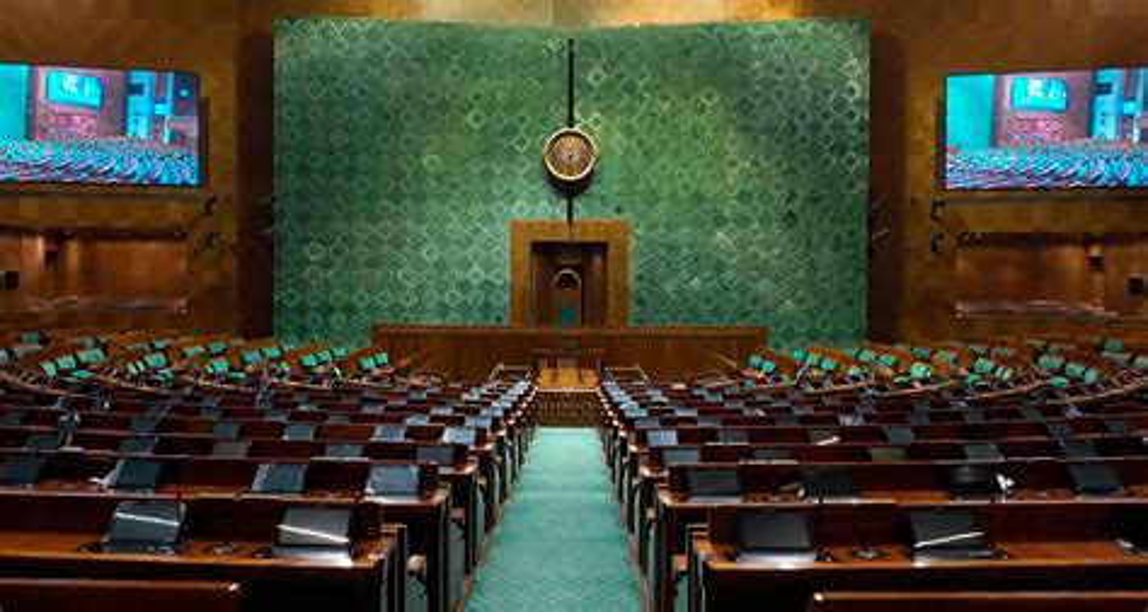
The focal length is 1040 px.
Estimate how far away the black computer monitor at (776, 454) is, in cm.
579.3
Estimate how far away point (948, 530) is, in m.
3.87
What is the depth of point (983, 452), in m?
5.84
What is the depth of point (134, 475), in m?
5.25
